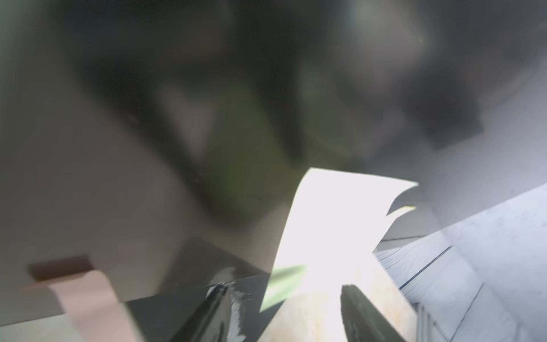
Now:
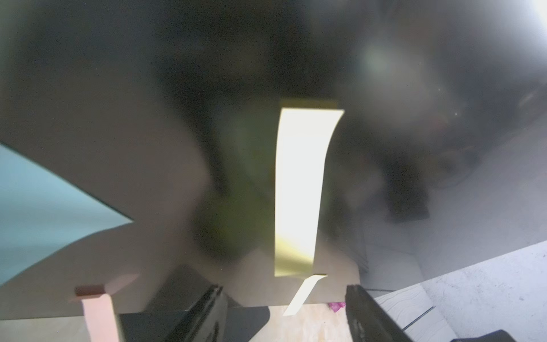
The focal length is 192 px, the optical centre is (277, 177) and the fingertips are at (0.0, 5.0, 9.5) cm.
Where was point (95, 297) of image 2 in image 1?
[75, 279]
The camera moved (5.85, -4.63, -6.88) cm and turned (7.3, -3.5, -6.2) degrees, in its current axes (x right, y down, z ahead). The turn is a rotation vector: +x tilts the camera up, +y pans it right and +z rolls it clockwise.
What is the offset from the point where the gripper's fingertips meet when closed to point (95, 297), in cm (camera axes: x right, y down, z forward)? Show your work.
Match in image 1: (75, 279)
Lens distortion: small, but non-square pixels can throw off triangulation
Depth by eye ≈ 14.7 cm
Right of the camera ≈ -14.1 cm
Down from the camera ≈ 8.7 cm
From the fingertips = (right, down, depth) - fingertips = (-14.1, 8.7, 14.7) - (0.0, 5.0, 9.5) = (-14.1, 3.7, 5.2) cm
Between the fingers? no
